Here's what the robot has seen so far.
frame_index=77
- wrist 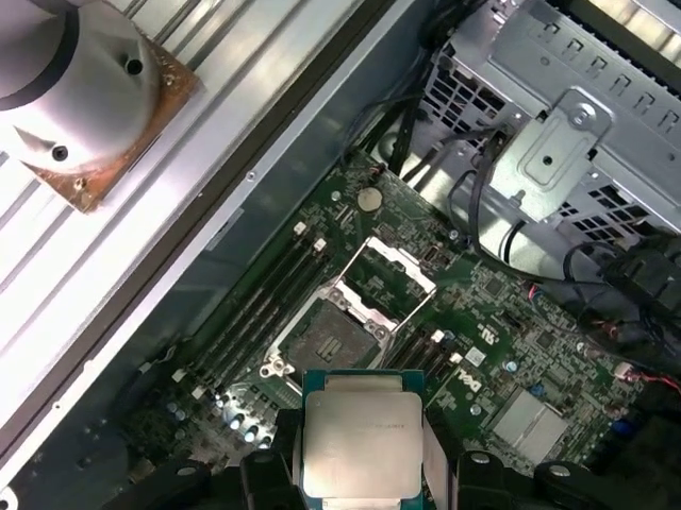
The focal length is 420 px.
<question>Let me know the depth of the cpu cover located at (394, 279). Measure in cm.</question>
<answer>about 34.3 centimetres</answer>
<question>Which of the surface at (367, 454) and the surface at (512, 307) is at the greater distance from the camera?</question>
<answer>the surface at (512, 307)</answer>
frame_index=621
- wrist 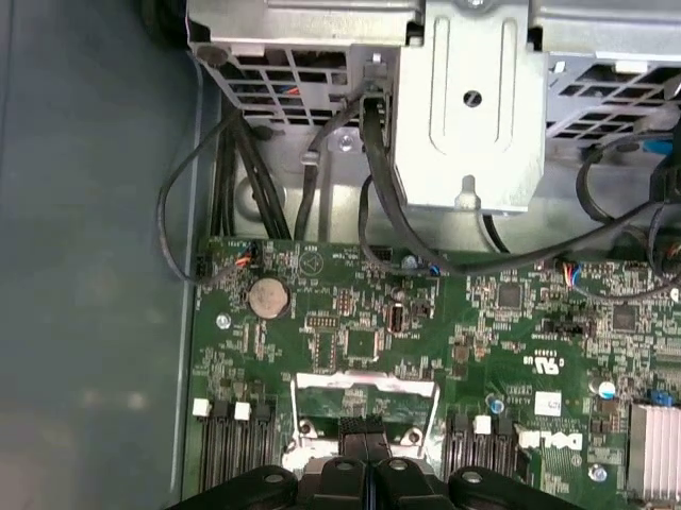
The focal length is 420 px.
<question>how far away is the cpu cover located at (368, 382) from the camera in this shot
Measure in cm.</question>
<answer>about 21.1 centimetres</answer>
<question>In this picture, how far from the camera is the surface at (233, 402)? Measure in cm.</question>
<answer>about 21.9 centimetres</answer>
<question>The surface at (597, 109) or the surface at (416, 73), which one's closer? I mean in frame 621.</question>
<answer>the surface at (416, 73)</answer>
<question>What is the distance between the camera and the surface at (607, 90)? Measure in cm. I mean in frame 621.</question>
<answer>about 16.3 centimetres</answer>
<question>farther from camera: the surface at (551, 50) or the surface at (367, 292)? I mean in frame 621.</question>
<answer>the surface at (367, 292)</answer>
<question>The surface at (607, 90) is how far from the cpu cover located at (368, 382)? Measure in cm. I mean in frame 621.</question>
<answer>about 16.4 centimetres</answer>
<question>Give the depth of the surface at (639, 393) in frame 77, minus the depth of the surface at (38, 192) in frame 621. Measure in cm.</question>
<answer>22.0 centimetres</answer>
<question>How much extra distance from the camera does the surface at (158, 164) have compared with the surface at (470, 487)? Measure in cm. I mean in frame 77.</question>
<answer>about 27.8 centimetres</answer>
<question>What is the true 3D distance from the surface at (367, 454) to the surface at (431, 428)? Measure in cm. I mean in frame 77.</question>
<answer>about 2.8 centimetres</answer>
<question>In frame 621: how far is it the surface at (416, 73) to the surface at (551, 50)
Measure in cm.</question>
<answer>about 4.6 centimetres</answer>
